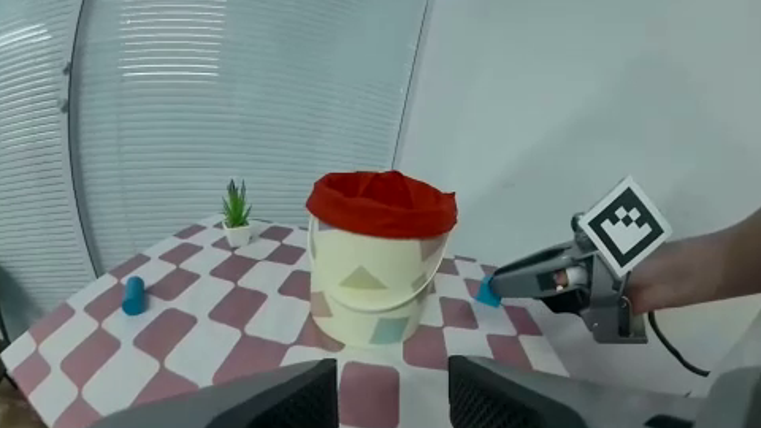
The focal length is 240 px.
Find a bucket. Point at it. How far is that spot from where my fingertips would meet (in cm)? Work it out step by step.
Where the fingertips would meet: pixel (407, 355), depth ≈ 11.0 cm
Bucket: pixel (379, 230), depth ≈ 23.4 cm
Ahead = object depth − fingertip depth = 23.4 − 11.0 = 12.4 cm
Right of the fingertips ≈ -1.9 cm
Down from the fingertips ≈ -6.8 cm
Total distance = √(ahead² + right² + down²) = √(12.4² + (-1.9)² + (-6.8)²) = 14.3 cm
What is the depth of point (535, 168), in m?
0.708
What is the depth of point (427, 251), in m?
0.267
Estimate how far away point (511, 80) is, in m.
0.730
